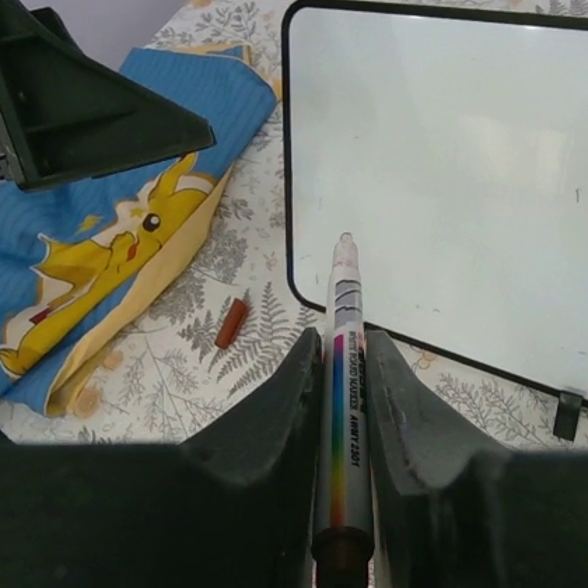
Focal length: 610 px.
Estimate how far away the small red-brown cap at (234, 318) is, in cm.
48.8
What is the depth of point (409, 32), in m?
0.327
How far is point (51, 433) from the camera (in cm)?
49.7
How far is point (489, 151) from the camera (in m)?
0.329
